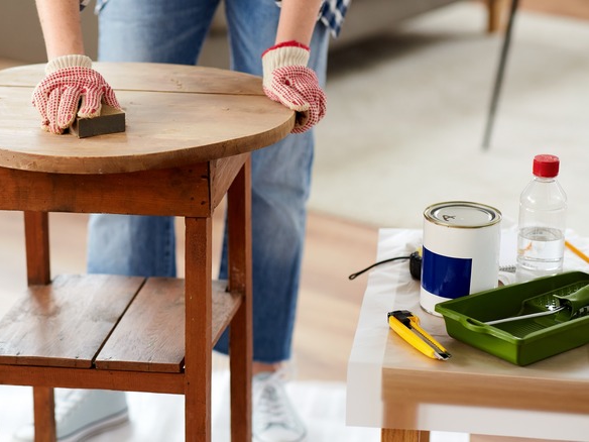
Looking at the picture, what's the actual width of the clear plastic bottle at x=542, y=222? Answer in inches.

Somewhere near 2.8 in.

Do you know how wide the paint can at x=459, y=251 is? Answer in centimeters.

Around 11.4 cm across.

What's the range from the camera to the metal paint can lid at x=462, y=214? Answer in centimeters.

Roughly 233.6 cm.

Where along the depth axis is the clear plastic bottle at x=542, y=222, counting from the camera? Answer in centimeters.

249.4 cm, roughly.

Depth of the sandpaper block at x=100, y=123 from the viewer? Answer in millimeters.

The depth is 2288 mm.

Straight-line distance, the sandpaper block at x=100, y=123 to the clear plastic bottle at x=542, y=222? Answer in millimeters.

It's about 713 mm.

